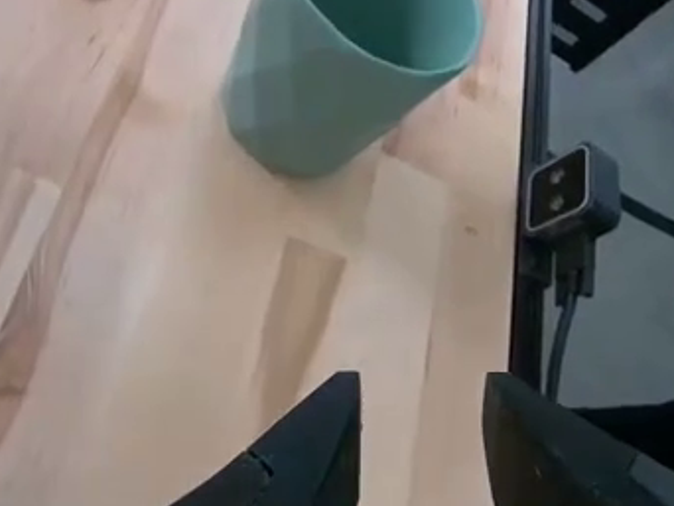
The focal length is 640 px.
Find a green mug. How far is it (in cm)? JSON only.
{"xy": [336, 48], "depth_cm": 22.7}
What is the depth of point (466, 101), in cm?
39.3
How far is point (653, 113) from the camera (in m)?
2.234
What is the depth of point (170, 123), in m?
0.288
